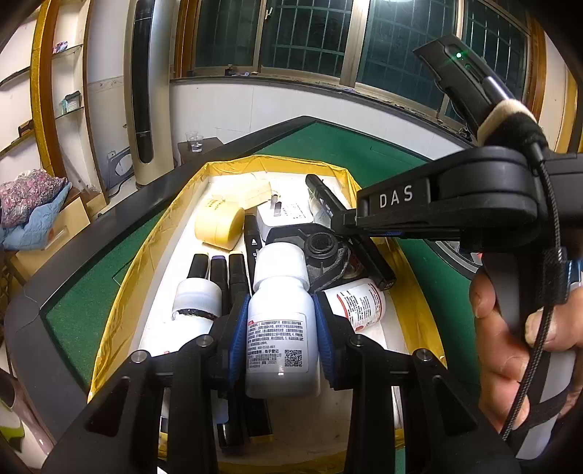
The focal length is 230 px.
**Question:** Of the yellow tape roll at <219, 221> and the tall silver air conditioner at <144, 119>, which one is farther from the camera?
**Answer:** The tall silver air conditioner

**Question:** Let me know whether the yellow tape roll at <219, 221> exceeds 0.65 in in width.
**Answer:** Yep

